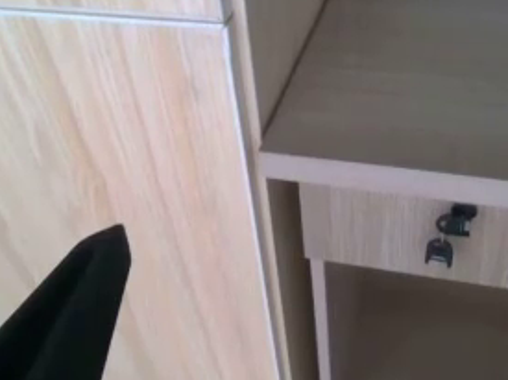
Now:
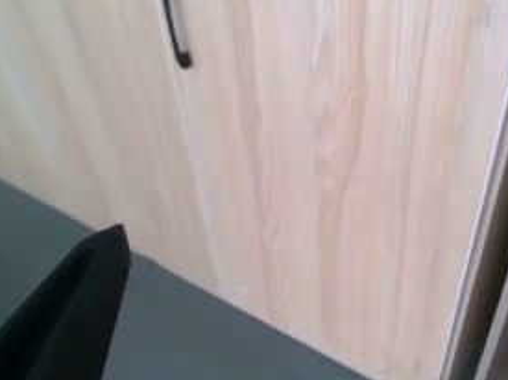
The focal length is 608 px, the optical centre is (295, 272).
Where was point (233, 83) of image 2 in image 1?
out of view
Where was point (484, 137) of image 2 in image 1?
[238, 207]
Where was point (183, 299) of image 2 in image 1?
out of view
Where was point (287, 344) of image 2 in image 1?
out of view
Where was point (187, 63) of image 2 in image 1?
out of view
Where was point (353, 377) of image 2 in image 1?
out of view
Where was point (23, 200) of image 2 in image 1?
out of view
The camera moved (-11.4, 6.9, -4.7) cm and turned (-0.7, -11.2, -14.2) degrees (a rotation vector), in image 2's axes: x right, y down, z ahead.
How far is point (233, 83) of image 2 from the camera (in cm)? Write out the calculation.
Match in image 1: out of view, so can't triangulate
Depth by eye: about 72.9 cm
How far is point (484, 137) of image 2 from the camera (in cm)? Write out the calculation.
Match in image 1: (238, 207)
Lens distortion: small
Corrected for the turn = (238, 207) rotated by (0.7, 11.2, 14.2) degrees = (375, 202)
Parallax in x = 375 - 484 = -109 px
Pixels from centre = 375 - 295 = 80 px
Depth = (focal length * move right - pixels from centre * move ahead) / parallax = (608 * (-11.4) - 80 * (-4.7)) / (-109) = (-6931.2 - (-376)) / (-109) = -6555.2 / (-109) = 60.1 cm
